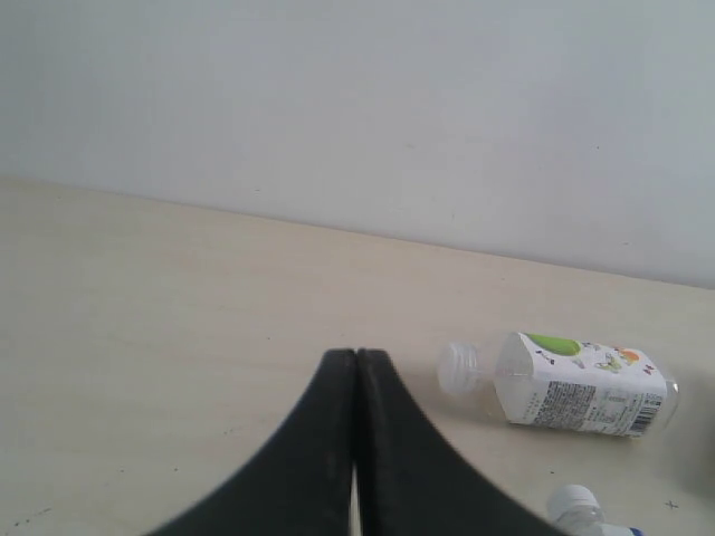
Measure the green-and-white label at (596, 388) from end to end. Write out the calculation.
Physical size ~ 10.6 cm
Edges: (534, 379), (664, 398)
Size in the image = sqrt((664 - 534)**2 + (398 - 379)**2) = 131 px
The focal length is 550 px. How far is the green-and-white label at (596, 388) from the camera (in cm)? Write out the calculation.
Depth = focal length * physical size / size in the image = 550 * 10.6 / 131 = 44.5 cm
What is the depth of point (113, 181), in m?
0.660
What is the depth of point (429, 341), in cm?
52.0
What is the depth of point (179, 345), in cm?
44.3
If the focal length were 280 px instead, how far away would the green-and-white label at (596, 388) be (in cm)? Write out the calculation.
Depth = focal length * physical size / size in the image = 280 * 10.6 / 131 = 22.7 cm
